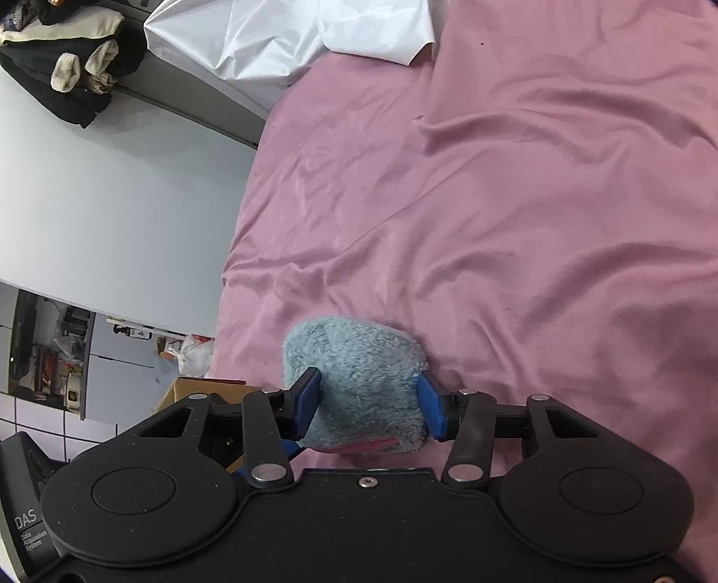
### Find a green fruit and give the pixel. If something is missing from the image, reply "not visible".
not visible

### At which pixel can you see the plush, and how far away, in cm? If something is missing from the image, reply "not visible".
(360, 381), 13.4 cm

